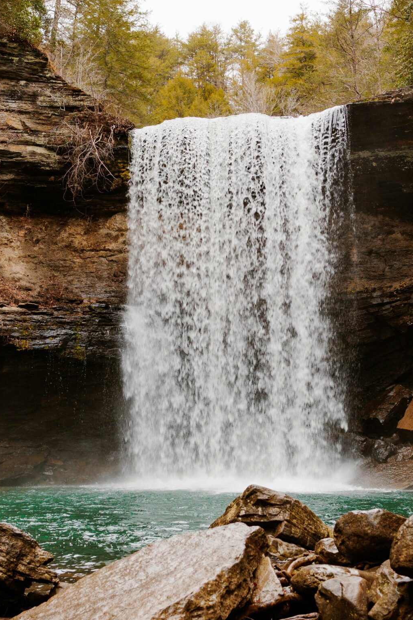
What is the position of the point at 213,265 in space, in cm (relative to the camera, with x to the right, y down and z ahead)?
(21, -120, 1577)

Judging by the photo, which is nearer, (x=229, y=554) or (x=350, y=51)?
(x=229, y=554)

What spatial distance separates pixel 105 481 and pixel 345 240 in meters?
9.13

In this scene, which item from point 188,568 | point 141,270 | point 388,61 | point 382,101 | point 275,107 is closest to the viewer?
point 188,568

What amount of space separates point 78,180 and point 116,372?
5.47 meters

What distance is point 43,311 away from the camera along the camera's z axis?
14.6 metres

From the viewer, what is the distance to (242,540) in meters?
4.14

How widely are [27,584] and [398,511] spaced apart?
6.50m

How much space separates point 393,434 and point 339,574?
11907mm

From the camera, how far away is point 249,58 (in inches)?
1352

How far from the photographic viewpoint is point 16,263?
54.3 ft

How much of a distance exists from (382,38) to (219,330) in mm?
19078

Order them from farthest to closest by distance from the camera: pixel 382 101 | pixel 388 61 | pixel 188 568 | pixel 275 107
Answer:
1. pixel 275 107
2. pixel 388 61
3. pixel 382 101
4. pixel 188 568

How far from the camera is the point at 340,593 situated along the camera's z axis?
3730 mm

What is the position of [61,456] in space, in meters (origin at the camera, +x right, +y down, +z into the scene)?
(-3.74, 3.79, 15.01)

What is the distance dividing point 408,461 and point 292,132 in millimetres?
9137

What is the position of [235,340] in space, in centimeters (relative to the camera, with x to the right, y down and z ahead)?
(78, 81, 1528)

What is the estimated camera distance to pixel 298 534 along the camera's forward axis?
5476 mm

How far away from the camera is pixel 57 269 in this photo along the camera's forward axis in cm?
1678

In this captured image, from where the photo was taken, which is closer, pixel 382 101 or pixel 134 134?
pixel 382 101

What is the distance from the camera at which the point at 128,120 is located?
1671 cm

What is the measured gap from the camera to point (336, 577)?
155 inches
